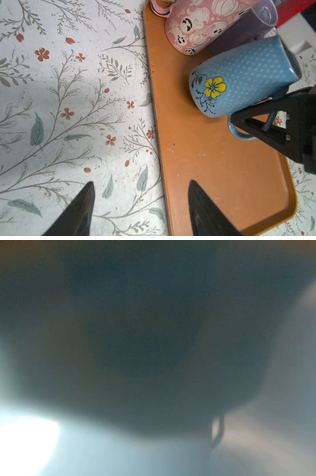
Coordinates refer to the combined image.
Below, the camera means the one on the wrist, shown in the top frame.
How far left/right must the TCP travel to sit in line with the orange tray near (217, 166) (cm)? I need to move sideways to line up with the orange tray near (217, 166), and the move is 12.4 cm to the right.
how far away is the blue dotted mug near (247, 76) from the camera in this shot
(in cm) From the lens, the blue dotted mug near (247, 76) is about 16.8 cm away.
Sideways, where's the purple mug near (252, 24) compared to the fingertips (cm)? Centering the tool tip on the purple mug near (252, 24) calls for a sideways translation of 17.6 cm to the right.
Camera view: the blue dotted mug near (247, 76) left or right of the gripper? Measured against the claw, the blue dotted mug near (247, 76) lies right.
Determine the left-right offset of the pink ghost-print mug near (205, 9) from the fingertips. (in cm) The lateral shift required before the jaws line up with the pink ghost-print mug near (205, 9) is 8.6 cm to the right.
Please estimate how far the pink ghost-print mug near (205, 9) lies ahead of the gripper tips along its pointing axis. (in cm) For the fingertips to be even with the pink ghost-print mug near (205, 9), the arm must advance 16.5 cm.
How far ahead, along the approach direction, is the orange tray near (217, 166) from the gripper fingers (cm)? The forward offset of the orange tray near (217, 166) from the gripper's fingertips along the tool axis is 11.2 cm.
